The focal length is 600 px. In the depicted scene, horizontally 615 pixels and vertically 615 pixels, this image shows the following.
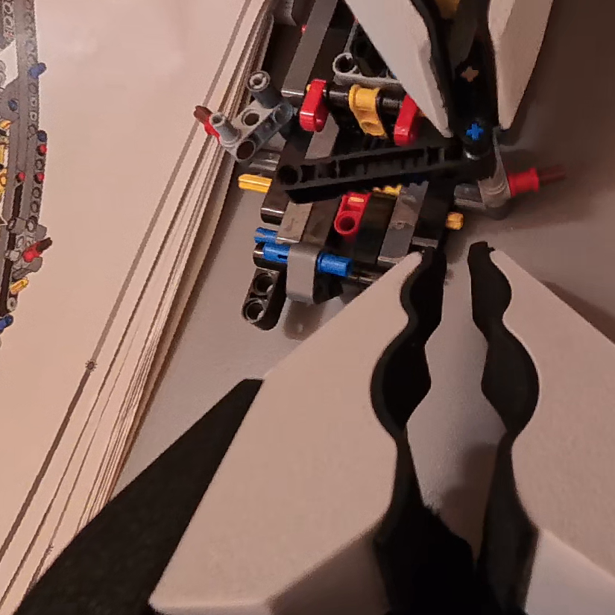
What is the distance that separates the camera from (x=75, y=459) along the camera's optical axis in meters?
0.202

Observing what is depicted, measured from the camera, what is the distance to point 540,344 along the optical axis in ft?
0.315

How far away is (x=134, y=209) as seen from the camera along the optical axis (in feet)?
0.710

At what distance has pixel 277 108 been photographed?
18.9 centimetres

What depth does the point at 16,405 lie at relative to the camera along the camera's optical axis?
0.217m

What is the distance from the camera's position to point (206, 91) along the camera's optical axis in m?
0.213

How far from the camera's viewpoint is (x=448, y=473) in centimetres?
15.2

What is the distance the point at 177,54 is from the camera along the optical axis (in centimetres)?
22.2

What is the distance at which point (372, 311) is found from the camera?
4.44 inches

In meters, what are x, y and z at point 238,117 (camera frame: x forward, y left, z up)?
(0.192, 0.016, 0.056)
